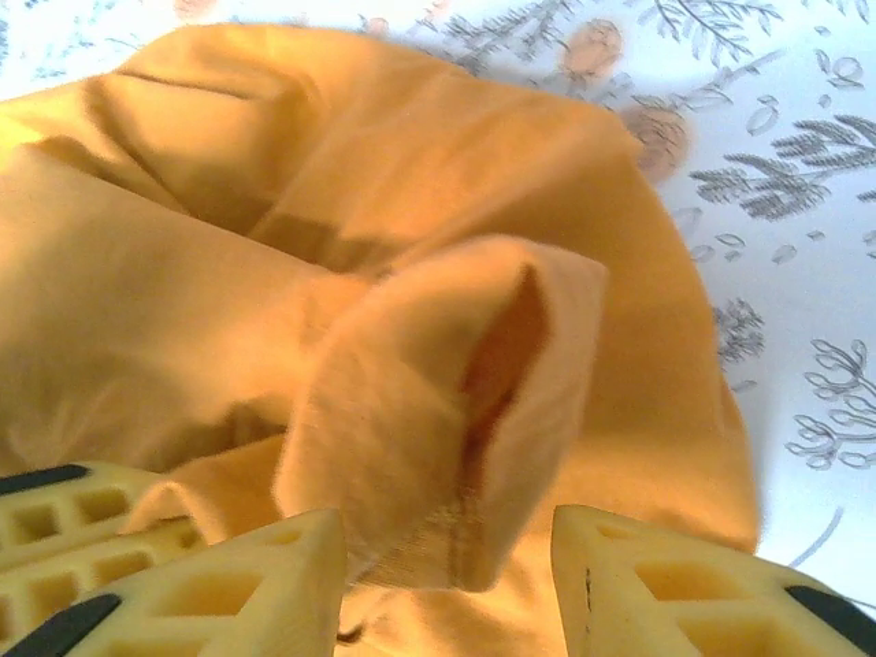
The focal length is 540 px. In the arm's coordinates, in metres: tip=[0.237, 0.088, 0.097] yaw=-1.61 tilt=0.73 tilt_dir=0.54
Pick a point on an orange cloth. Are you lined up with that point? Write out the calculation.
Orange cloth: at (318, 267)
Where the gripper would land, going straight down: (480, 516)
Error right in the picture ≈ -0.045 m
Error up in the picture ≈ 0.058 m
Picture right, in the arm's axes = (cos(yaw), sin(yaw)) = (cos(-1.61), sin(-1.61)) = (-0.039, -0.999)
Picture up, in the arm's axes = (-sin(yaw), cos(yaw)) = (0.999, -0.039)
Move = error right * picture right + error up * picture up = -0.045 * (-0.039, -0.999) + 0.058 * (0.999, -0.039) = (0.060, 0.043) m
Target = tip + move = (0.237, 0.088) + (0.060, 0.043) = (0.297, 0.131) m
Length of the move = sqrt(0.060^2 + 0.043^2) = 0.074 m
Lined up (within 0.02 m)? 0.074 >= 0.02, so no
